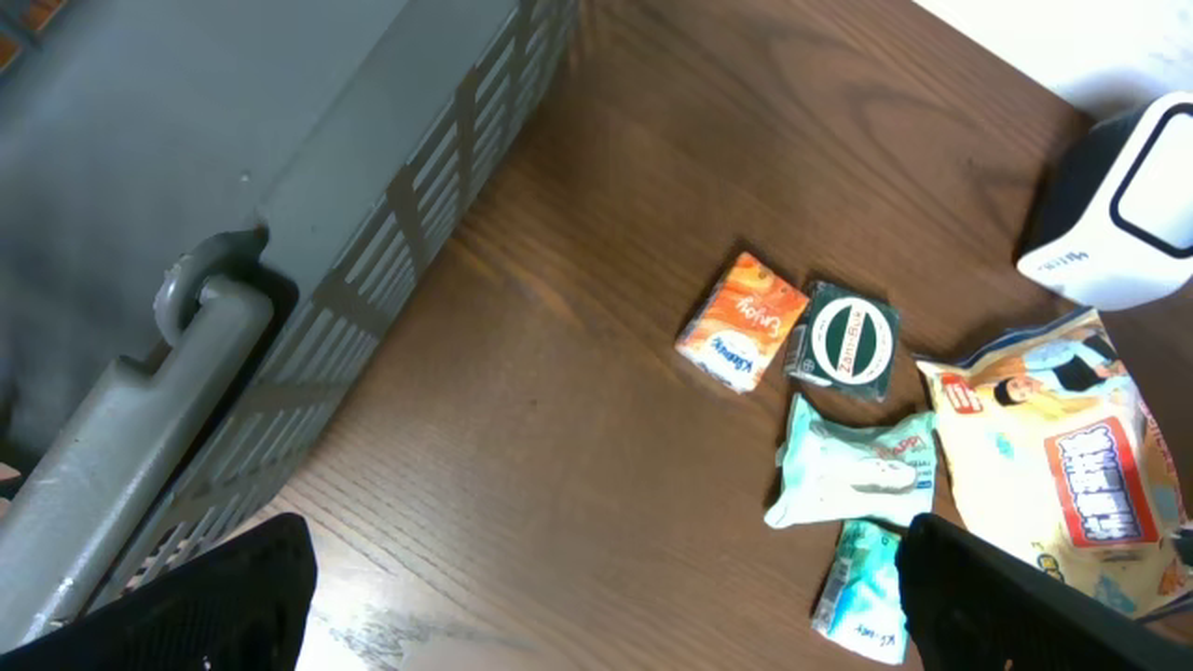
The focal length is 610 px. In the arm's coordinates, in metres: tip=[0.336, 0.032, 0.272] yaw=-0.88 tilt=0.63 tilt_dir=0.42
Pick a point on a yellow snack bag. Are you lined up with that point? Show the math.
Yellow snack bag: at (1067, 487)
Spot straight below the gripper: (511, 460)
Offset right in the picture ≈ 0.341 m
Offset up in the picture ≈ -0.015 m
Picture right, in the arm's axes = (cos(yaw), sin(yaw)) = (cos(-0.88), sin(-0.88)) = (0.637, -0.771)
Picture up, in the arm's axes = (-sin(yaw), cos(yaw)) = (0.771, 0.637)
Move = offset right · picture right + offset up · picture up = 0.341 · (0.637, -0.771) + (-0.015) · (0.771, 0.637) = (0.206, -0.272) m
Goal = tip + move = (0.336, 0.032) + (0.206, -0.272) = (0.542, -0.240) m
Length of the move = √(0.206² + (-0.272)²) = 0.341 m
Lined up (within 0.02 m)? 0.341 ≥ 0.02, so no
